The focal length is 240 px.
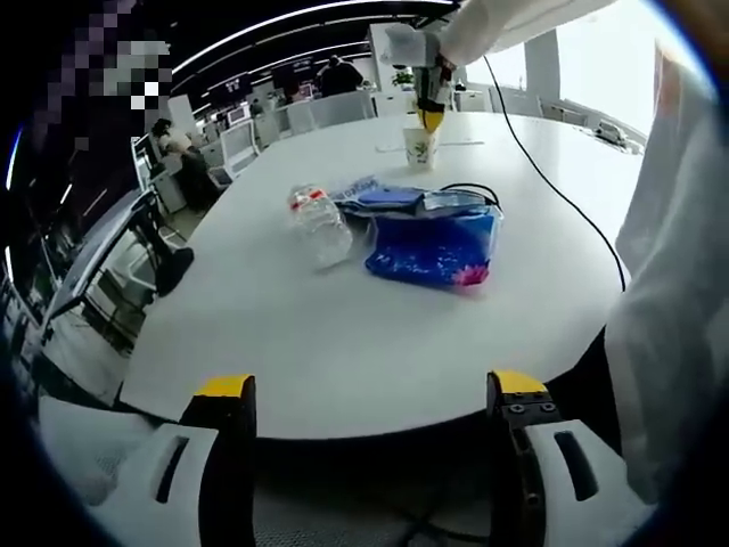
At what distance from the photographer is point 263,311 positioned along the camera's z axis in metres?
0.242

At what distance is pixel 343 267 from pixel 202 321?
7.68 inches

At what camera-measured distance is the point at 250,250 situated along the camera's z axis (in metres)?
0.332

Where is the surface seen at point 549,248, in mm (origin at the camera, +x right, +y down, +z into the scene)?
(221, -28, 240)

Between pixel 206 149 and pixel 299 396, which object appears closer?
pixel 299 396

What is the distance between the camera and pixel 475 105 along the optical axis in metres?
2.562

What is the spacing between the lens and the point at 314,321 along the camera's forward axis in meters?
0.224

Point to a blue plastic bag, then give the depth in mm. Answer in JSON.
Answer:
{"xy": [433, 246], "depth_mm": 242}

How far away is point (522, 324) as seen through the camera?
18.4cm

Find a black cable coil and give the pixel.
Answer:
(473,195)

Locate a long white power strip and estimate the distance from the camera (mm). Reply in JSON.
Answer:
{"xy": [465, 143], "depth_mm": 549}

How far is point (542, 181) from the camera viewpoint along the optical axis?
0.361 m

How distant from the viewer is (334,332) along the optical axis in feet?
0.698

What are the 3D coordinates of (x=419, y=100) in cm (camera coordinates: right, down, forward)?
(7.8, -27.6, 31.5)

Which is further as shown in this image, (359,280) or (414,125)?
(414,125)

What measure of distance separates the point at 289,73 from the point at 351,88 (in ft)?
3.422

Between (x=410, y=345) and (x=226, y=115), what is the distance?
383.6 centimetres

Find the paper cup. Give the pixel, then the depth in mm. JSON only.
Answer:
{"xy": [420, 147], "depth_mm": 390}

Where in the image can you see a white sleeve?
(501, 17)

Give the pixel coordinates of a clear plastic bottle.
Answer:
(319,226)

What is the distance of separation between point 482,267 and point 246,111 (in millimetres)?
3692

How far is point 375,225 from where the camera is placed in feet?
0.850

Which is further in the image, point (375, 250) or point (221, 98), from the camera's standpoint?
point (221, 98)
